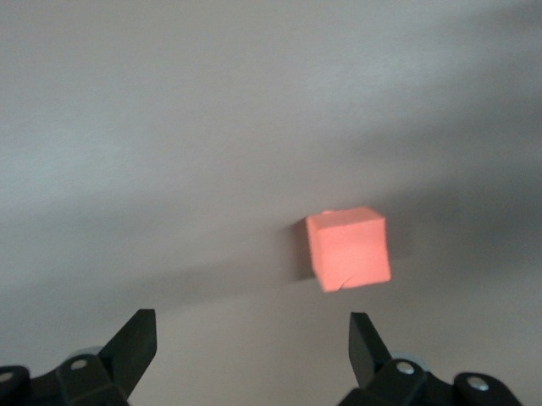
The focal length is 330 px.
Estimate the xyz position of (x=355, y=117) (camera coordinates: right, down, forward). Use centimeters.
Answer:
(8.2, -9.0, 33.0)

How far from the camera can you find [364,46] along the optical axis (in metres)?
0.319

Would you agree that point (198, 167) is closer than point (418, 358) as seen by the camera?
Yes

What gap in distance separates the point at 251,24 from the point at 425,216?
0.263m

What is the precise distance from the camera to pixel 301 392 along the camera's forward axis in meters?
0.378

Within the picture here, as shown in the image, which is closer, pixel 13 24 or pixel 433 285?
pixel 13 24

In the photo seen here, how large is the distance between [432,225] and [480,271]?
82mm

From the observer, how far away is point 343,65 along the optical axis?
0.321m

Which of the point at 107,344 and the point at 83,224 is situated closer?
the point at 107,344

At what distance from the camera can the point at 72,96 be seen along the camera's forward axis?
311 millimetres

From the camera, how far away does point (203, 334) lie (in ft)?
1.179

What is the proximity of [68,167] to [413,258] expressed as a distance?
37.1 cm

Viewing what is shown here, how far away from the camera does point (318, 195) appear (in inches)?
13.43

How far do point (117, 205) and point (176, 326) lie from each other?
14.4 centimetres

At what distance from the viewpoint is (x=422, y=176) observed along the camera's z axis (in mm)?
344

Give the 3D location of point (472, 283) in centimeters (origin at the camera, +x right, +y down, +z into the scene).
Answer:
(22.5, 8.7, 36.8)

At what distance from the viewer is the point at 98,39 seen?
304 mm
